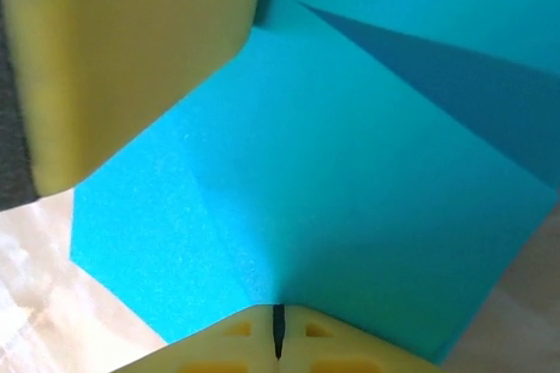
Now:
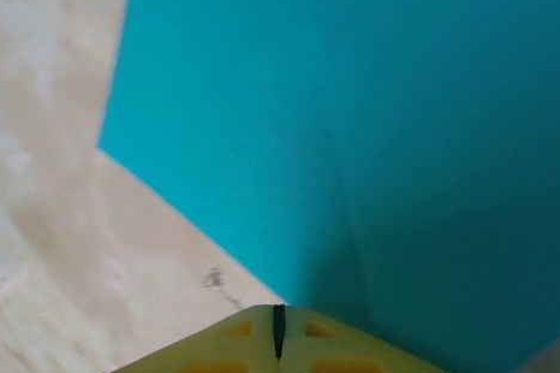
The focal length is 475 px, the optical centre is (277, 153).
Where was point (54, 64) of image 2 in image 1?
hidden
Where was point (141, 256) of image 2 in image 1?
[119, 345]
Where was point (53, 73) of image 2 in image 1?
hidden
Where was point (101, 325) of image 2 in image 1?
out of view
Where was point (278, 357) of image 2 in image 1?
on the gripper
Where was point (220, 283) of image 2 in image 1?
out of view
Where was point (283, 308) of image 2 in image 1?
on the gripper
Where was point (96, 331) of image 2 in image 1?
out of view
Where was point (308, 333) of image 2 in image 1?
on the gripper
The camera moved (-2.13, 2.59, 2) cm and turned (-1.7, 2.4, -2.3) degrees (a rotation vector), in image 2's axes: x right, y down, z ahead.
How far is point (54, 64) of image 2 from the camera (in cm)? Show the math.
Same point in image 1: hidden, so can't triangulate
Estimated depth ≈ 12.1 cm
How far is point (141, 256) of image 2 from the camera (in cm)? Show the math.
Same point in image 1: (119, 345)
Lens distortion: small
Without the rotation = (119, 345) rotated by (1.7, -2.4, 2.3) degrees = (91, 325)
Shift in y = 325 − 256 = 69 px
Pixels from centre = 325 − 153 = 172 px
Depth = (focal length × move down − pixels from centre × move ahead) ÷ shift = (475 × 2.59 − 172 × 2) ÷ 69 = (1230.25 − 344) ÷ 69 = 886.25 ÷ 69 = 12.8 cm
